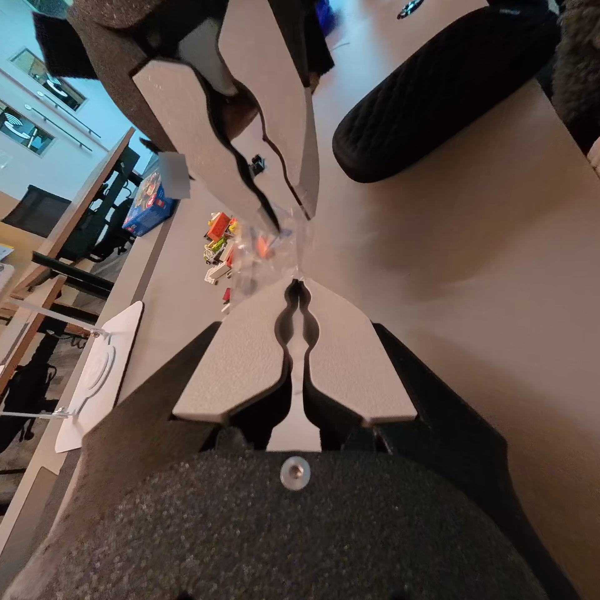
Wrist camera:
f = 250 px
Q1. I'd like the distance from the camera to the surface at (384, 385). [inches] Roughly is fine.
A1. The camera is 3in from the surface at (384, 385).

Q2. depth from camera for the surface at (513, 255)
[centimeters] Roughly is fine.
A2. Somewhere near 15cm.

